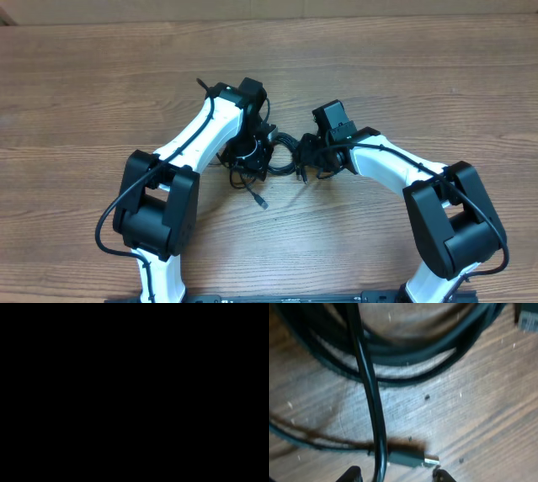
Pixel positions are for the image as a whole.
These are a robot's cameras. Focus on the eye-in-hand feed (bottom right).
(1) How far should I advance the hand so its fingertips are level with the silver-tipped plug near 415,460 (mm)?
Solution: ~52 mm.
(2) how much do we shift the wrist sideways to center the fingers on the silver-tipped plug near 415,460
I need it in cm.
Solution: 1.0 cm to the right.
